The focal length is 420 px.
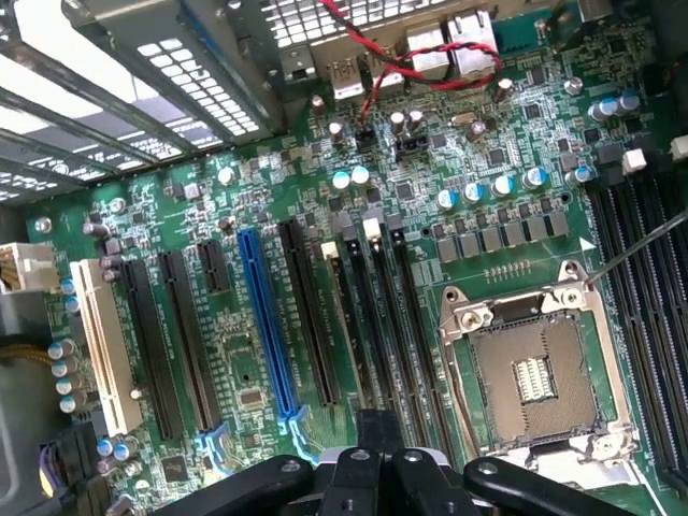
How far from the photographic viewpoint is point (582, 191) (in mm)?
197

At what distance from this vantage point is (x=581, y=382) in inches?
7.72

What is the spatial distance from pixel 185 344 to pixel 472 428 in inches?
5.64

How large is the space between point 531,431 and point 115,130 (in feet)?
0.734

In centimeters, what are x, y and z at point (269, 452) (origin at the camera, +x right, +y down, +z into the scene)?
(-3.7, 9.4, 21.0)

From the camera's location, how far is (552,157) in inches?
7.80

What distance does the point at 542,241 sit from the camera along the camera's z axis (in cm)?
19.9

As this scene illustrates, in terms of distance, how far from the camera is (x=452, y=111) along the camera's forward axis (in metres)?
0.202

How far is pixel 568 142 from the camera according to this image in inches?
7.78

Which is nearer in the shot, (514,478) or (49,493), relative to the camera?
(514,478)

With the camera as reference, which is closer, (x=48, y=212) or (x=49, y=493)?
(x=49, y=493)

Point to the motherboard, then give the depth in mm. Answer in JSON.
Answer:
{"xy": [259, 356], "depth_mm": 211}

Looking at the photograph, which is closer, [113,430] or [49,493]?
[49,493]

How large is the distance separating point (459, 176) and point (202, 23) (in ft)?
0.427

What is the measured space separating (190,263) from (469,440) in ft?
0.529

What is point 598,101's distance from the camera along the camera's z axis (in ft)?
0.644

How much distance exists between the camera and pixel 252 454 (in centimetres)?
21.1

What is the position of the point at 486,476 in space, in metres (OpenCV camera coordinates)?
(0.031, 0.046, 0.089)
